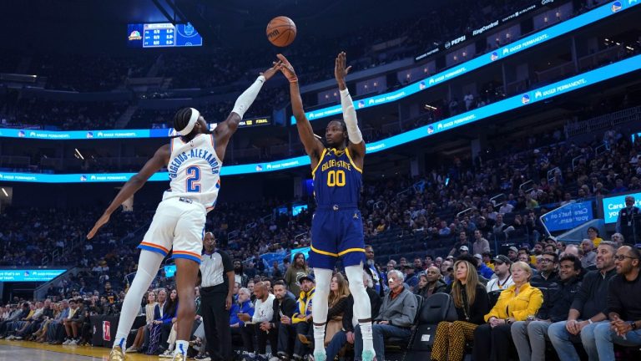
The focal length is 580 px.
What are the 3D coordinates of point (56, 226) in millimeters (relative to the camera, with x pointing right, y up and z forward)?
(-16130, -2777, 35438)

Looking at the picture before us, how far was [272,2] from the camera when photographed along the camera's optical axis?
36500 mm

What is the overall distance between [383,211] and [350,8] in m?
18.0

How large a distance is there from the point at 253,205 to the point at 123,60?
16199 mm

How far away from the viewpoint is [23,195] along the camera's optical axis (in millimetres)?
38094

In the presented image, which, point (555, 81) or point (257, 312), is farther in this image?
point (555, 81)

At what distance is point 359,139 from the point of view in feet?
16.5

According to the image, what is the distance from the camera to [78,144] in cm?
3872

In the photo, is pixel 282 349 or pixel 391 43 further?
pixel 391 43

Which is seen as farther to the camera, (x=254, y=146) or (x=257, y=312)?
(x=254, y=146)

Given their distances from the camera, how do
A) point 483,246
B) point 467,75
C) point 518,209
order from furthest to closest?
point 467,75
point 518,209
point 483,246

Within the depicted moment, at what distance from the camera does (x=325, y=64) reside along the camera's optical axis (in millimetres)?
36562

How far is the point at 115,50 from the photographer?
43.3 metres

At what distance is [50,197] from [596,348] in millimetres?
39483

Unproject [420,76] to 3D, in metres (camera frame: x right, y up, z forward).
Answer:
(5.54, 5.77, 32.25)

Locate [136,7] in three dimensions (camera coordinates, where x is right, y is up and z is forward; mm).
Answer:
(-12704, 11897, 40062)

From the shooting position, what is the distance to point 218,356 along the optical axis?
679cm

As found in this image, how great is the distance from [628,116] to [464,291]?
745 inches

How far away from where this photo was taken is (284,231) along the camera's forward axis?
1161 inches

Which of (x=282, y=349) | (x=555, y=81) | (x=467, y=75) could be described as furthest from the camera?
(x=467, y=75)

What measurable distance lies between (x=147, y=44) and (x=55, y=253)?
53.9 ft

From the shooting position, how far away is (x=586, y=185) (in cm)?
1661

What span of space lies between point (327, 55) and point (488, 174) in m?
17.8
